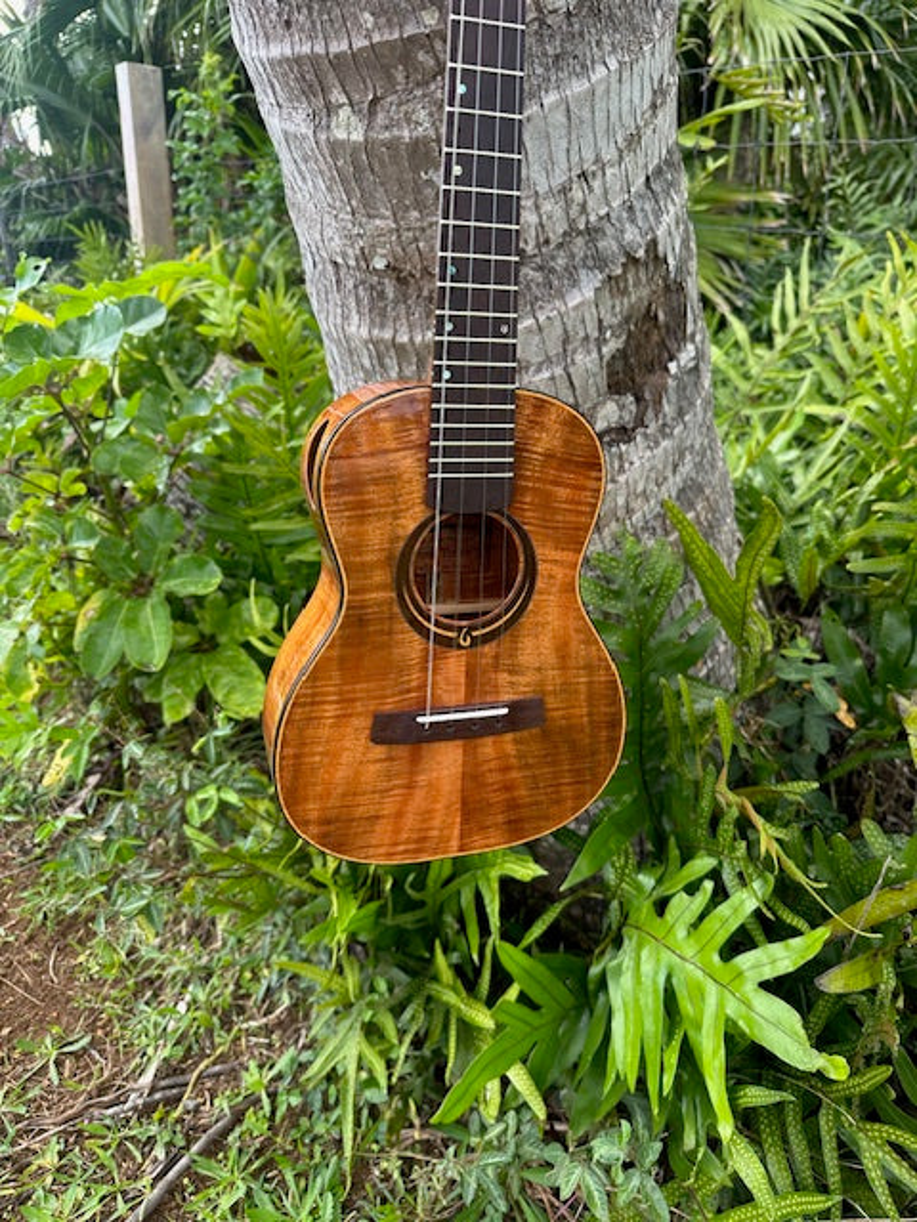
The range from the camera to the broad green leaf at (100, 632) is 103.1cm.
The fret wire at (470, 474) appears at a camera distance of 71.7cm.
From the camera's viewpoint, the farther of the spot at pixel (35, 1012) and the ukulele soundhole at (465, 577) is the spot at pixel (35, 1012).
